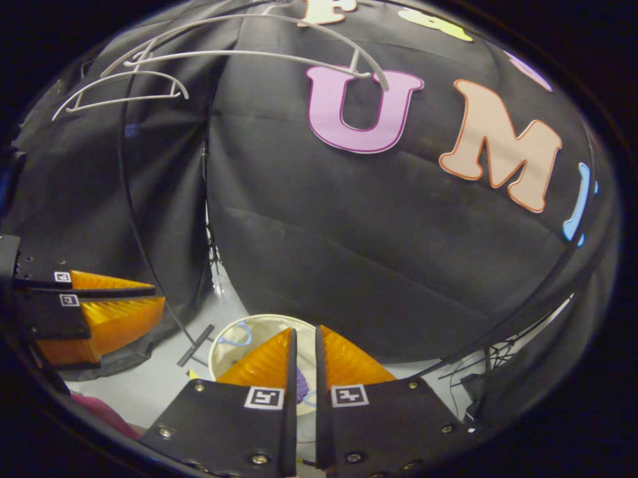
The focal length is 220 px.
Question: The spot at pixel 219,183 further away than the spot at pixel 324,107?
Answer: Yes

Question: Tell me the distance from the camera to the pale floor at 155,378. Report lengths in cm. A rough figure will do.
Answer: Around 58 cm

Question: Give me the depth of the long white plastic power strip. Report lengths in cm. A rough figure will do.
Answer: I can't answer that: there isn't a long white plastic power strip in the photo.

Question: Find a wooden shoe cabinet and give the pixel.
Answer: I can't spot any wooden shoe cabinet.

